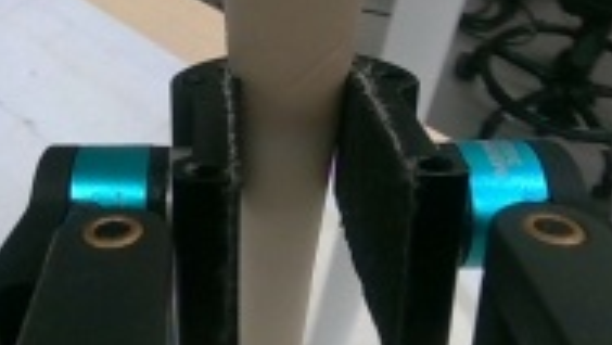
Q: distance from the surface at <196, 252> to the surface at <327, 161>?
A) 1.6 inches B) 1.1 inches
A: A
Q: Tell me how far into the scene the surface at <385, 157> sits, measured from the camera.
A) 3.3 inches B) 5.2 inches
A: A
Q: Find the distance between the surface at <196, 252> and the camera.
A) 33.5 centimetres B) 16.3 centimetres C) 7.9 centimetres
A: C
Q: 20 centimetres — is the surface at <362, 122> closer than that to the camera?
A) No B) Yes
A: B
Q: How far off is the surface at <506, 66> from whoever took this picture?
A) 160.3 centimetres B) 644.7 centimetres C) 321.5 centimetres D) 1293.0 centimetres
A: A
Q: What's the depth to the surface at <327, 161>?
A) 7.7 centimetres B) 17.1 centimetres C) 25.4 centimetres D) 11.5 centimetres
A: D
